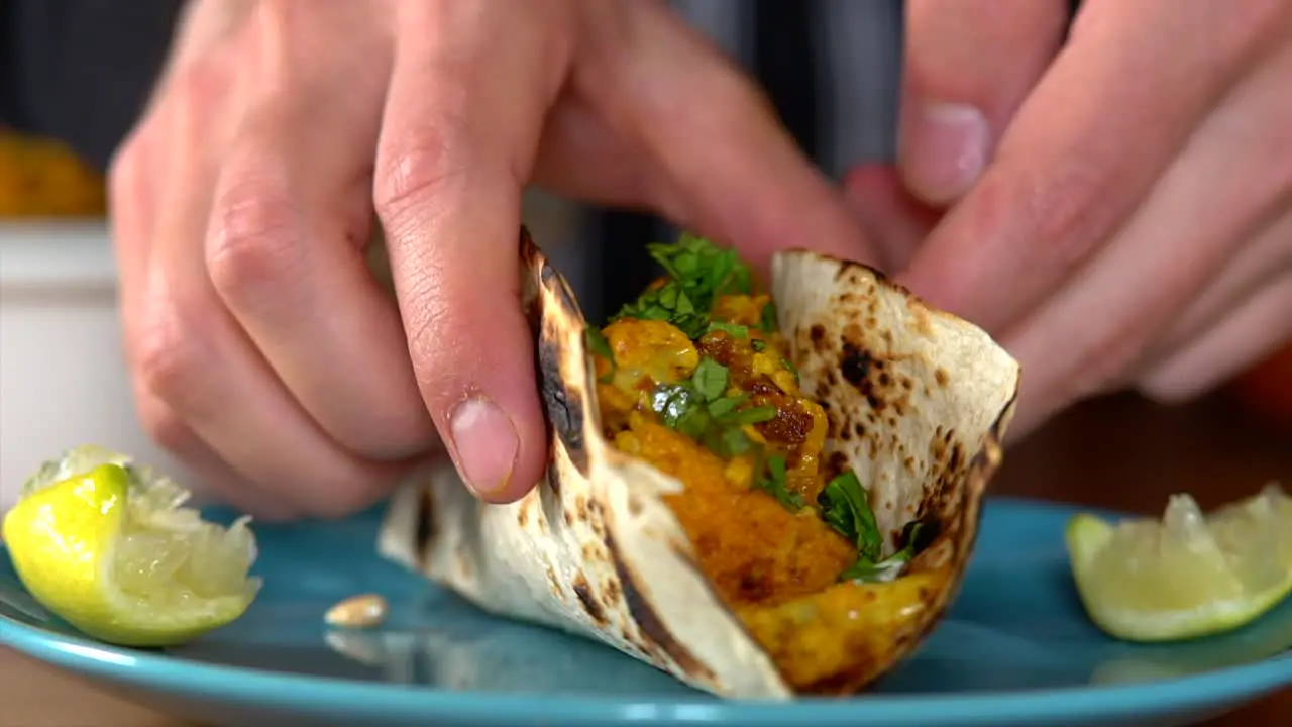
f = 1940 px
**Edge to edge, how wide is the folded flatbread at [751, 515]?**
10.5 cm

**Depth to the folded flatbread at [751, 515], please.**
30.6 cm

